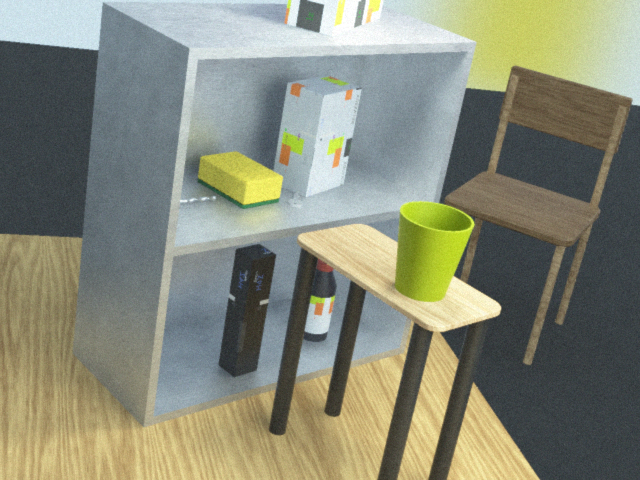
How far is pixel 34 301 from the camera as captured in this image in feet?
5.47

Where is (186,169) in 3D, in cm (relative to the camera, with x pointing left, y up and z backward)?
(19.9, 10.5, -153.7)

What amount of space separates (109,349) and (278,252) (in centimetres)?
38.5

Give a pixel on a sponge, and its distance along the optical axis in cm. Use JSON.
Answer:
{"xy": [240, 179], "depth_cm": 145.2}

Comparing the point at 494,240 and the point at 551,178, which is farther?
the point at 551,178

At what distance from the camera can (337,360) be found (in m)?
1.48

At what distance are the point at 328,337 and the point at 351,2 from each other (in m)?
0.56

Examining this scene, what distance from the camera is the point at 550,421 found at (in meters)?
3.10

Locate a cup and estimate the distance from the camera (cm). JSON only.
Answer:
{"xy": [429, 248], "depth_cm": 119.4}

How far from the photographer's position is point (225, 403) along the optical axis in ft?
4.90

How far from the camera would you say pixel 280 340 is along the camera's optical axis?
1.66 metres

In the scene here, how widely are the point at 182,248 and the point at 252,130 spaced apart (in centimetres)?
33.1

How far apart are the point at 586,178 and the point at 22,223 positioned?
2.96 metres

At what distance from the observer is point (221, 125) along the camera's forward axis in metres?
1.54

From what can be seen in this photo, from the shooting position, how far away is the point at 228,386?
1511 mm

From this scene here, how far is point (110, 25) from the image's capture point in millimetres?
1328

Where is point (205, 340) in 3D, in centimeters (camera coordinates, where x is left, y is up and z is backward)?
(18.0, -15.8, -162.1)

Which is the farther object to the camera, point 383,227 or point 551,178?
point 551,178

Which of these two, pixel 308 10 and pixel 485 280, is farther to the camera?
pixel 485 280
